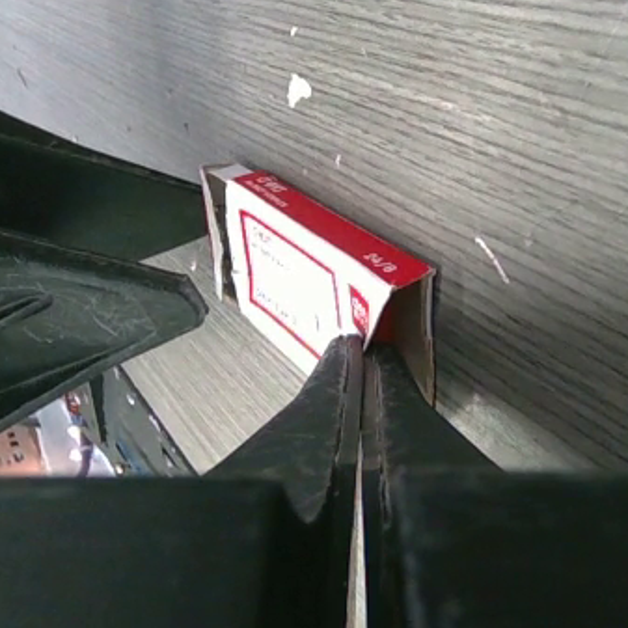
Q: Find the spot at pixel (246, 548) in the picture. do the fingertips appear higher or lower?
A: Higher
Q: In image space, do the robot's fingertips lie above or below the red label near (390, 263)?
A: Below
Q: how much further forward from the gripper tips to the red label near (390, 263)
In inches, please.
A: 0.3 in
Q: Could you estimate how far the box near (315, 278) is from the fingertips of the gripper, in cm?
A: 1.9 cm
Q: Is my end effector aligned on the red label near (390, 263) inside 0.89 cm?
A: No
